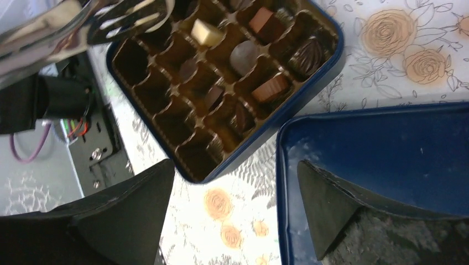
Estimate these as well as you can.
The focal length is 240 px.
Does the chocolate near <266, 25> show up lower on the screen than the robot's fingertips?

no

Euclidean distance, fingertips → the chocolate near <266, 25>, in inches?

5.0 inches

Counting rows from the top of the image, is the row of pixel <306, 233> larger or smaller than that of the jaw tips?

larger

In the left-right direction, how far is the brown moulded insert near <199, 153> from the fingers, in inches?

1.6 inches left

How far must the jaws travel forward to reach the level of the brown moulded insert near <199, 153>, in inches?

2.7 inches

